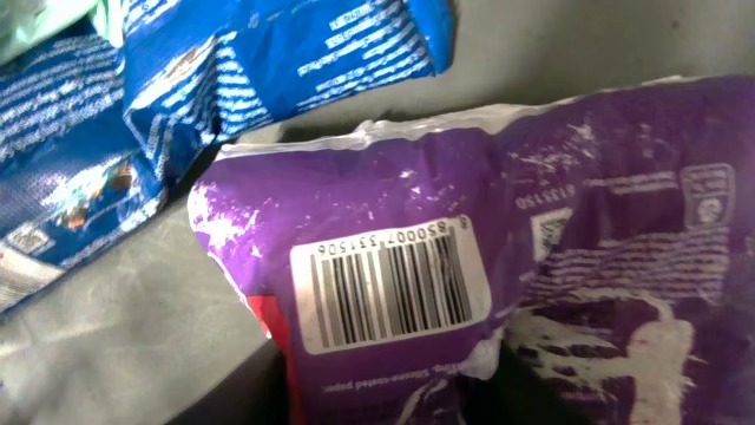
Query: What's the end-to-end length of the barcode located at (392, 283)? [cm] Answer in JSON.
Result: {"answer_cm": 3.2}
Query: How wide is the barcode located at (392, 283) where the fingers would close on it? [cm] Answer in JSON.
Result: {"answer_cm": 1.8}
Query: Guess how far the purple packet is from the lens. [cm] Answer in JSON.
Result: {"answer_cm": 6.9}
